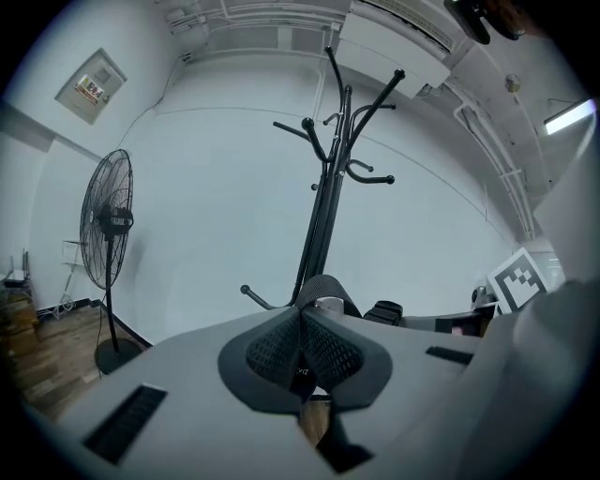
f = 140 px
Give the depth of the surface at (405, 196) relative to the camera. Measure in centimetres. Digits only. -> 96.2
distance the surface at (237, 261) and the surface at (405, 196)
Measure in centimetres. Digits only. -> 132.4
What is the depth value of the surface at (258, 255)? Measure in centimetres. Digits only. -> 82.5
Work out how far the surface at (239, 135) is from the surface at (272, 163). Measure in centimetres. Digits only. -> 36.8
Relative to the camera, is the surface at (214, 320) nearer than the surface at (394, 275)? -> Yes.
